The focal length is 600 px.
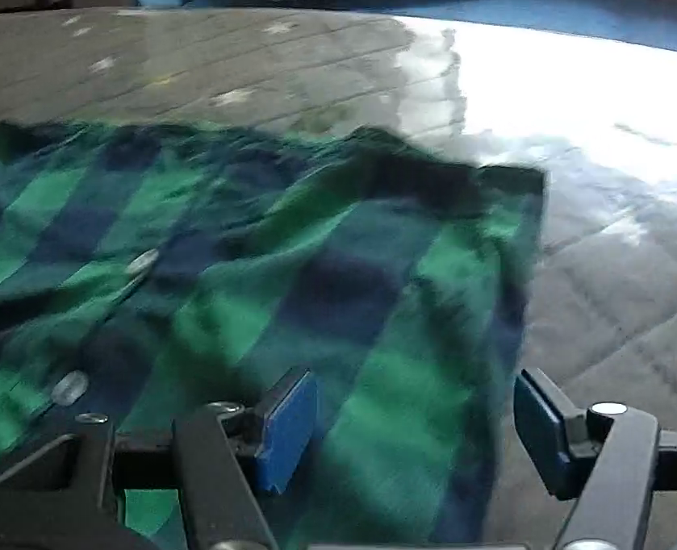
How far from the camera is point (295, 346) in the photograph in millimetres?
225

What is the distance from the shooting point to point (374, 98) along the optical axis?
0.37 metres

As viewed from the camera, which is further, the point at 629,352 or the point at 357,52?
the point at 357,52

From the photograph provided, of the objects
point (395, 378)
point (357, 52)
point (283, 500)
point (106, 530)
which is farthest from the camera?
point (357, 52)

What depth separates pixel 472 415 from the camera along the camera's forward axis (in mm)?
194

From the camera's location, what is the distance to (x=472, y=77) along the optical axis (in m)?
0.38

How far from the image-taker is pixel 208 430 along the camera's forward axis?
0.09m

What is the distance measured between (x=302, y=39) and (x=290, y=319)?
0.29m

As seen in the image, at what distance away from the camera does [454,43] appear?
1.372ft

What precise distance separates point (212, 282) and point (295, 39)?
267mm

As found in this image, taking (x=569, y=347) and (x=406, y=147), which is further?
(x=406, y=147)

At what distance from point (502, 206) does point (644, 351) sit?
9.2cm

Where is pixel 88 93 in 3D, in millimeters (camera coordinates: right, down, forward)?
(-197, -136, 422)

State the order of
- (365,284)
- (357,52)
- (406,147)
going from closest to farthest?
(365,284) → (406,147) → (357,52)

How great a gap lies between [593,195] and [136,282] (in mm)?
226

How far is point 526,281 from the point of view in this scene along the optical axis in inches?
9.26

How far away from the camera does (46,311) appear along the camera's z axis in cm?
26.1

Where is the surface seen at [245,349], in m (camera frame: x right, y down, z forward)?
(-0.036, 0.028, 0.226)

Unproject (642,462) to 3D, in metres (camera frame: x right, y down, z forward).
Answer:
(0.041, 0.027, 0.073)

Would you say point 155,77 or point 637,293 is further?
point 155,77

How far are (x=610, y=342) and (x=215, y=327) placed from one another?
15.7 cm

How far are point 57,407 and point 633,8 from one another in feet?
5.18

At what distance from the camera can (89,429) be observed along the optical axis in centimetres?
8.7
